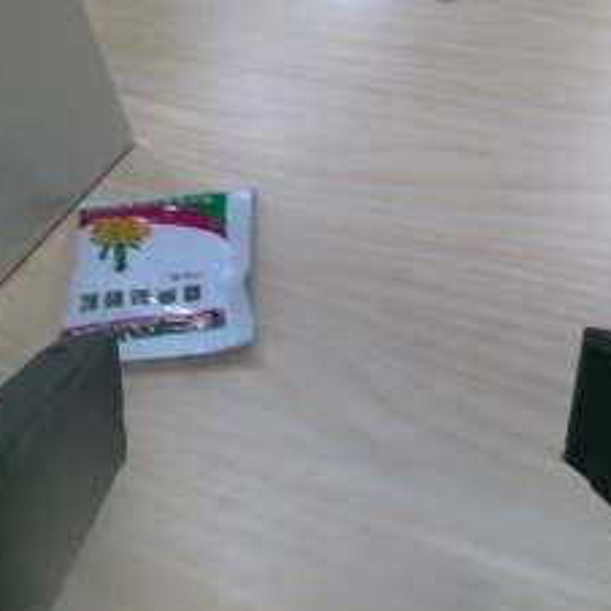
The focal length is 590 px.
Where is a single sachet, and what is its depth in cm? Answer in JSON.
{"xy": [163, 277], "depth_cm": 20.8}
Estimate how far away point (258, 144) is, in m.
0.257
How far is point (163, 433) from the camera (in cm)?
18.1
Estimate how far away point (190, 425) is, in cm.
18.1
